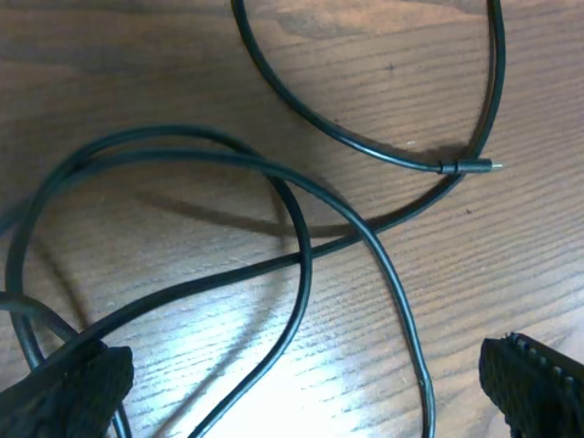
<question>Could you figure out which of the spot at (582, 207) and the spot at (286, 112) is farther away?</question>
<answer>The spot at (582, 207)</answer>
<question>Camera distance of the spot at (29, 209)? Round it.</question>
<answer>0.14 m</answer>
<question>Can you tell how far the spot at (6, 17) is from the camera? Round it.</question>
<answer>0.14 m</answer>
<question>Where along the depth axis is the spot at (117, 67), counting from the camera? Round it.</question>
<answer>0.15 m</answer>
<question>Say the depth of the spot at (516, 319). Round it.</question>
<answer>0.21 m</answer>
